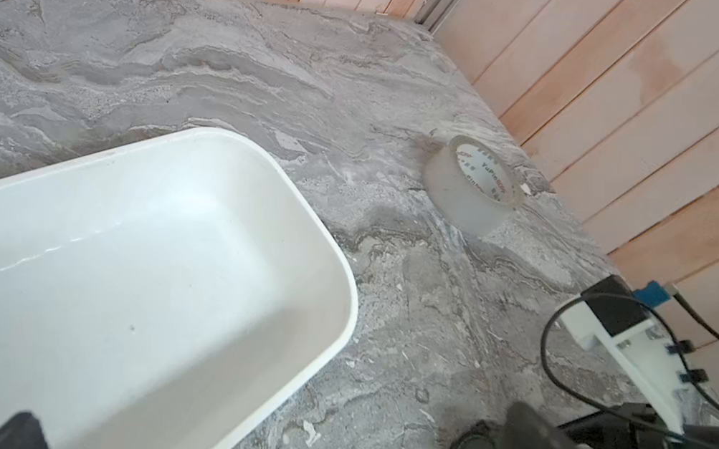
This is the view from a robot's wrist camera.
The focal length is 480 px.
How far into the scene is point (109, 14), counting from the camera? 0.404m or so.
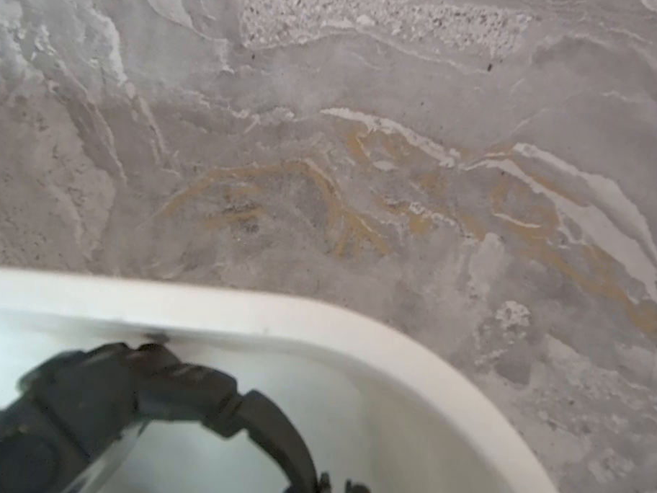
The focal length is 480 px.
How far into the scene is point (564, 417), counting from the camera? 0.133m or so.
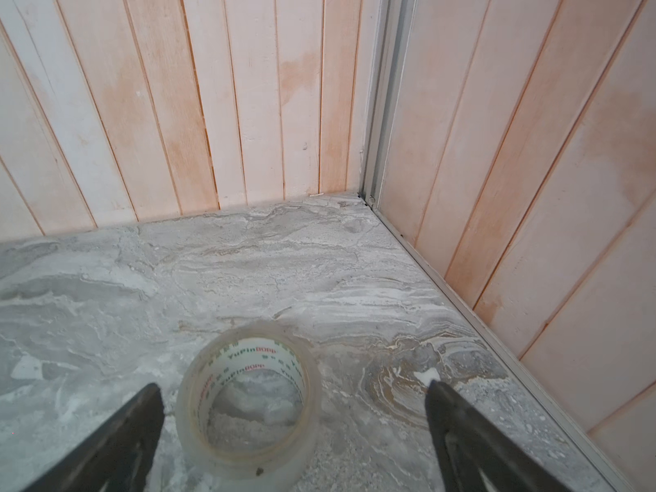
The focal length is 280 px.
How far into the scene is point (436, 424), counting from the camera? 0.092m or so.
